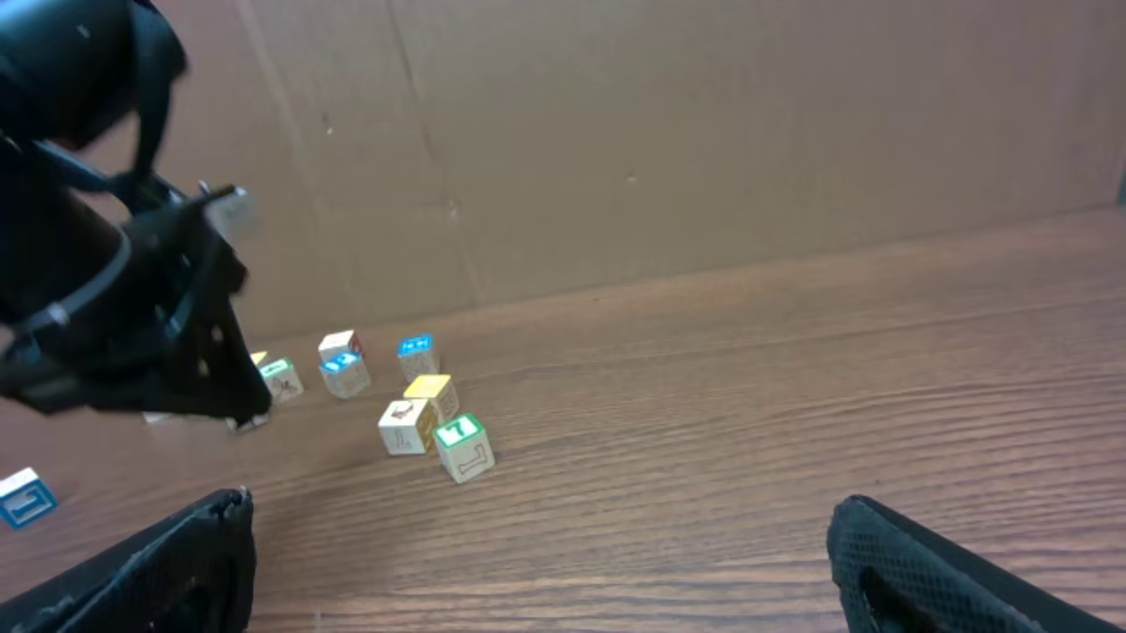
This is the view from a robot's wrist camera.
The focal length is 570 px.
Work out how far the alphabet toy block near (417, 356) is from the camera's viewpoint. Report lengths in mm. 510
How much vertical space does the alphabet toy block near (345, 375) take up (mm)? 33
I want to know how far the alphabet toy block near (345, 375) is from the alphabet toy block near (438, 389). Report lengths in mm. 123
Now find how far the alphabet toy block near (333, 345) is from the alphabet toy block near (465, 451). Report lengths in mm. 249
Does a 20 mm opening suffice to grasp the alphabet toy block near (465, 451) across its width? no
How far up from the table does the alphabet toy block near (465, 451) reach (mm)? 32
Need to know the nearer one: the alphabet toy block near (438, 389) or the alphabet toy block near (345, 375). alphabet toy block near (438, 389)
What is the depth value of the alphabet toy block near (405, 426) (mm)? 412
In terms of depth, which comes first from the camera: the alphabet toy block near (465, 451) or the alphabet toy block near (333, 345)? alphabet toy block near (465, 451)
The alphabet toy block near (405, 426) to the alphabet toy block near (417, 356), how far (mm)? 109
